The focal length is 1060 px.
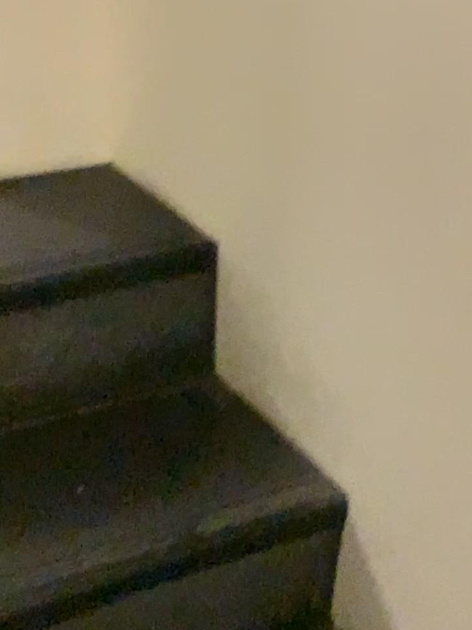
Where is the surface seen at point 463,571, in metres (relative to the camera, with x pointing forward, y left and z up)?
(0.90, -0.19, -0.22)

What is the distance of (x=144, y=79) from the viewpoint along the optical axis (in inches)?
48.5

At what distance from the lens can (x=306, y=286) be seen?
105cm

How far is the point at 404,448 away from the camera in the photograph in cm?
93

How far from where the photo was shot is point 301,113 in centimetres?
98

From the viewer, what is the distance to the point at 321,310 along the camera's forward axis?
1026mm

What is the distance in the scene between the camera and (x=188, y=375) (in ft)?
4.04

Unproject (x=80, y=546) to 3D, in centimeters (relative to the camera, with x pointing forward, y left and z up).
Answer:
(98, 15, -22)

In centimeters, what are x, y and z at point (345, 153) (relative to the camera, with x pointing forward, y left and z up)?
(93, -10, 14)

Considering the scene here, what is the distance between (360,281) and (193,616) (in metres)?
0.37

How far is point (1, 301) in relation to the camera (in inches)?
42.7

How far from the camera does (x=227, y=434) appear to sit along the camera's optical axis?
1142mm

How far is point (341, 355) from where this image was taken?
39.3 inches
